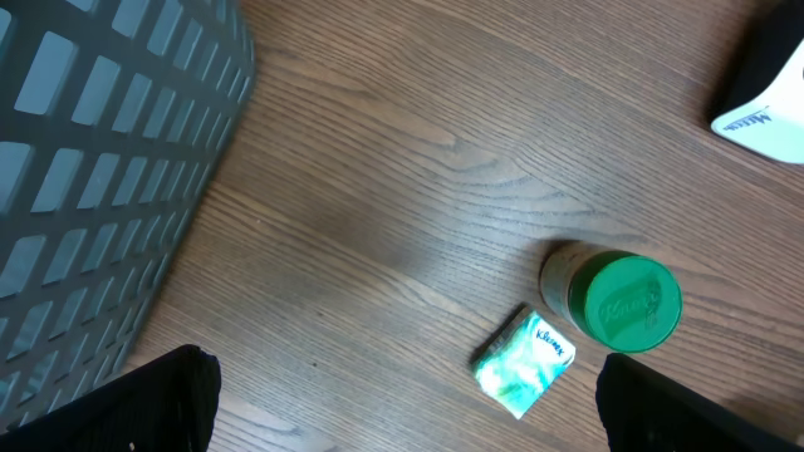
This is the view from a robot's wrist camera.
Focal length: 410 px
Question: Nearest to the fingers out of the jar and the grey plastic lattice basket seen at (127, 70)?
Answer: the grey plastic lattice basket

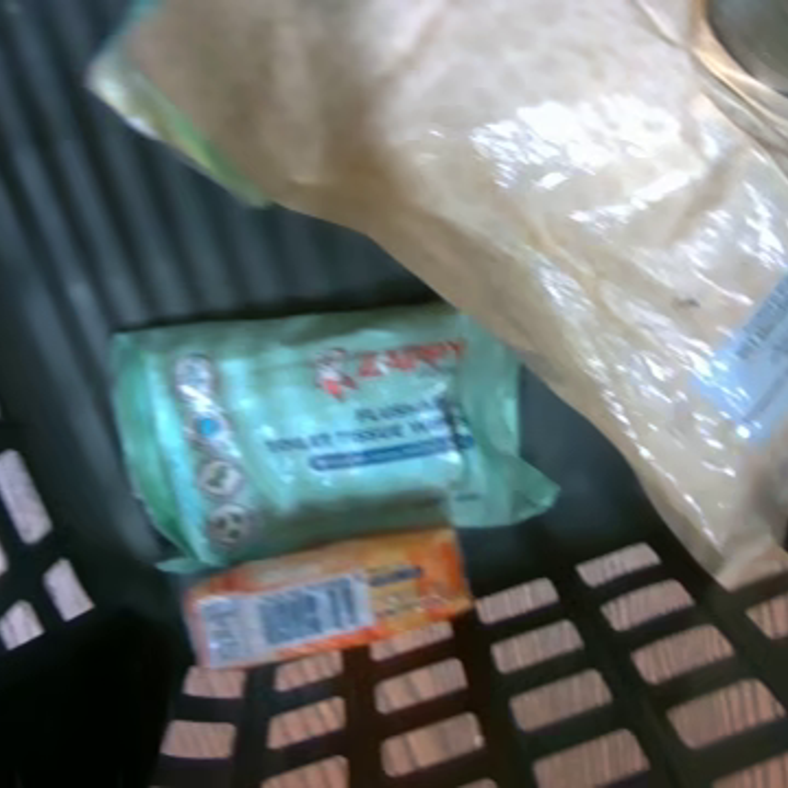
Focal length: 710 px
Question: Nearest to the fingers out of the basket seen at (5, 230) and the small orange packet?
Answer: the small orange packet

